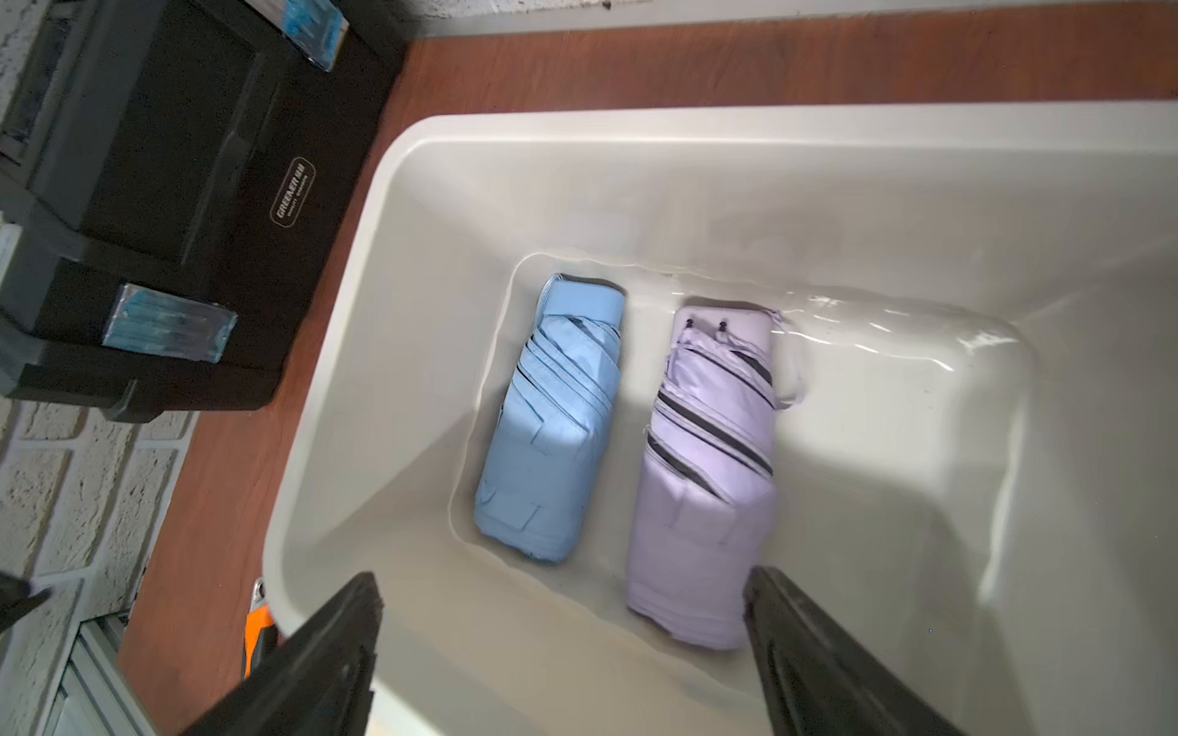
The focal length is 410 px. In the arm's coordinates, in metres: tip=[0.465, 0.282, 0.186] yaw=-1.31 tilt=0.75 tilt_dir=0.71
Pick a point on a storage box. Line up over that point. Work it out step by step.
Storage box: at (637, 119)
Where the gripper would land: (665, 516)
Error right in the picture ≈ 0.012 m (measured in the arm's xy plane; from this camera angle, the point appears left of the landing spot)
Error up in the picture ≈ 0.139 m
Picture right, in the arm's axes = (cos(yaw), sin(yaw)) = (cos(-1.31), sin(-1.31)) = (0.258, -0.966)
Picture up, in the arm's axes = (-sin(yaw), cos(yaw)) = (0.966, 0.258)
Move = error right × picture right + error up × picture up = 0.012 × (0.258, -0.966) + 0.139 × (0.966, 0.258) = (0.137, 0.024) m
Target = tip + move = (0.465, 0.282) + (0.137, 0.024) = (0.602, 0.306) m
Distance to move = √(0.137² + 0.024²) = 0.139 m
Lined up before moving (within 0.02 m)? 0.139 ≥ 0.02, so no
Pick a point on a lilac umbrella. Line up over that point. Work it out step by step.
Lilac umbrella: at (707, 483)
Where the gripper would land: (665, 516)
Error right in the picture ≈ 0.022 m
Error up in the picture ≈ 0.017 m
Picture right, in the arm's axes = (cos(yaw), sin(yaw)) = (cos(-1.31), sin(-1.31)) = (0.258, -0.966)
Picture up, in the arm's axes = (-sin(yaw), cos(yaw)) = (0.966, 0.258)
Move = error right × picture right + error up × picture up = 0.022 × (0.258, -0.966) + 0.017 × (0.966, 0.258) = (0.022, -0.017) m
Target = tip + move = (0.465, 0.282) + (0.022, -0.017) = (0.487, 0.265) m
Distance to move = √(0.022² + (-0.017)²) = 0.028 m
Lined up before moving (within 0.02 m)? 0.028 ≥ 0.02, so no
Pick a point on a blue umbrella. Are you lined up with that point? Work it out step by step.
Blue umbrella: at (554, 433)
Where the gripper would land: (665, 516)
Error right in the picture ≈ -0.065 m
Error up in the picture ≈ 0.041 m
Picture right, in the arm's axes = (cos(yaw), sin(yaw)) = (cos(-1.31), sin(-1.31)) = (0.258, -0.966)
Picture up, in the arm's axes = (-sin(yaw), cos(yaw)) = (0.966, 0.258)
Move = error right × picture right + error up × picture up = -0.065 × (0.258, -0.966) + 0.041 × (0.966, 0.258) = (0.023, 0.073) m
Target = tip + move = (0.465, 0.282) + (0.023, 0.073) = (0.488, 0.355) m
Distance to move = √(0.023² + 0.073²) = 0.077 m
Lined up (within 0.02 m)? 0.077 ≥ 0.02, so no
